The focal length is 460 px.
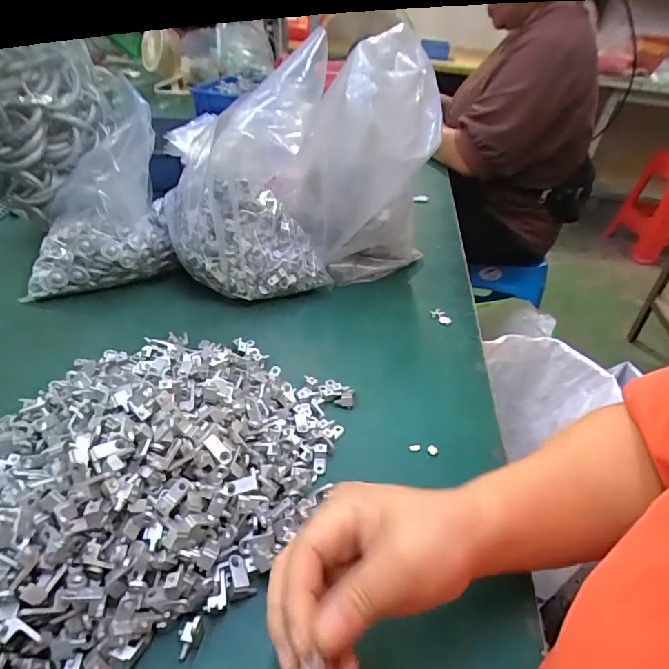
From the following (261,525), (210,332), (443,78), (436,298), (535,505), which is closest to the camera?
(535,505)

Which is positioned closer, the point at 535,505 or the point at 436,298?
the point at 535,505

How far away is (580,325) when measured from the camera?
169.9 centimetres

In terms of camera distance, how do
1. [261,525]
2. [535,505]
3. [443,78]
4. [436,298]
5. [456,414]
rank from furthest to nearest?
[443,78] > [436,298] > [456,414] > [261,525] > [535,505]

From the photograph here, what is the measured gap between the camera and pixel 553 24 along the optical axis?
2.398ft

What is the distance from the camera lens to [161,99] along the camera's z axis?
4.835ft

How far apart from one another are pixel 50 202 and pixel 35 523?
0.440 metres

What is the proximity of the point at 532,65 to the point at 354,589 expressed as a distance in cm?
83.2

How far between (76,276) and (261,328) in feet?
0.737

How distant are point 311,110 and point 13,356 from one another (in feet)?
1.344

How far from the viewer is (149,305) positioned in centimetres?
54.3

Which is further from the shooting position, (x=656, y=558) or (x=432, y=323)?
(x=432, y=323)

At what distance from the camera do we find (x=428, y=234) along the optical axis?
2.323ft

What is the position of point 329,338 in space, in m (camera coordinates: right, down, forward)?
(-0.006, 0.005, 0.502)

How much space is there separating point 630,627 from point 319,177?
1.720 ft

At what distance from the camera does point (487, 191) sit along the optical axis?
0.983 metres

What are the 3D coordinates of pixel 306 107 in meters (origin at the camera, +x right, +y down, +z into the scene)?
(-0.032, -0.258, 0.526)

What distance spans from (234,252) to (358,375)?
213 mm

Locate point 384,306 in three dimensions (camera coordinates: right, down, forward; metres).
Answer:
(0.061, -0.034, 0.564)

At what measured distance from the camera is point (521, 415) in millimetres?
717

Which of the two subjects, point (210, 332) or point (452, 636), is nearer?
point (452, 636)

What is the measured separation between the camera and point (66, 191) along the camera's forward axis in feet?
1.817

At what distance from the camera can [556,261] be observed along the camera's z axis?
1.915m
